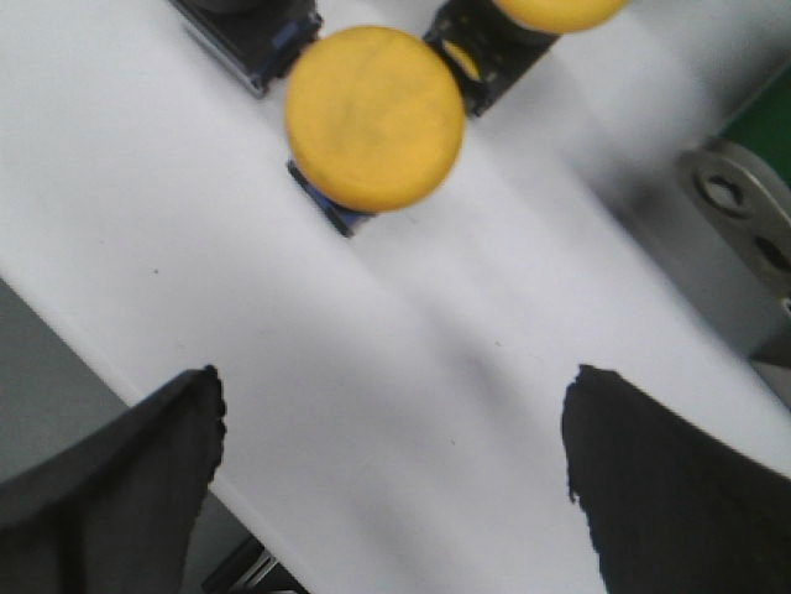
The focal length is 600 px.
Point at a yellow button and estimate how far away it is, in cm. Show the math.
Location: (375, 108)
Opposite edges: (356, 27), (392, 208)
Size in pixels = √((392 - 356)² + (208 - 27)²) = 185 px
True size ≈ 3.8 cm
Distance = focal length · true size / size in pixels = 600 · 3.8 / 185 = 12.3 cm
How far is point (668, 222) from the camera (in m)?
0.21
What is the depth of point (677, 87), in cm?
20.9
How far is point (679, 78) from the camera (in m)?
0.21
